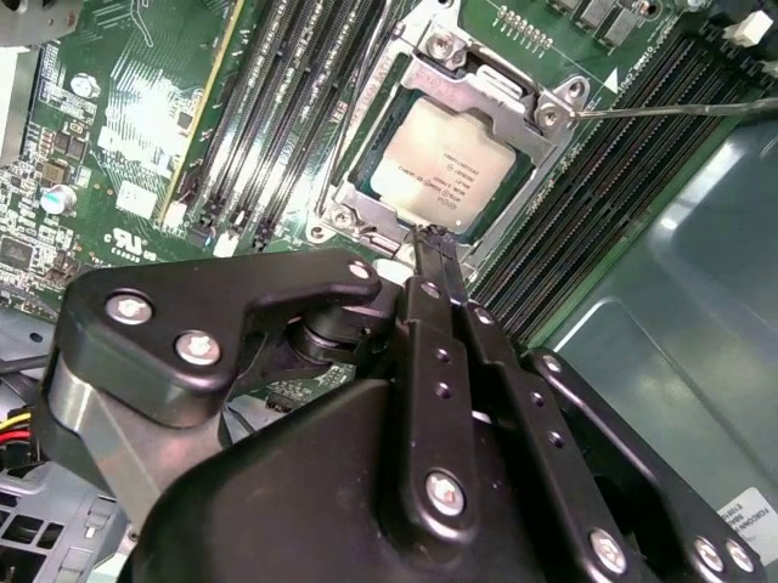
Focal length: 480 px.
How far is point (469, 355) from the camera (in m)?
0.111
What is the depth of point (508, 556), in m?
0.068
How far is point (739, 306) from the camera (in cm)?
15.3
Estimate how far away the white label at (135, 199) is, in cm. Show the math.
True size ~ 1.3 cm
Opposite edges: (118, 193), (153, 206)
Size in pixels = sqrt((153 - 118)**2 + (206 - 193)**2) = 37 px
Distance from the camera = focal length * true size / size in pixels = 480 * 1.3 / 37 = 16.9 cm
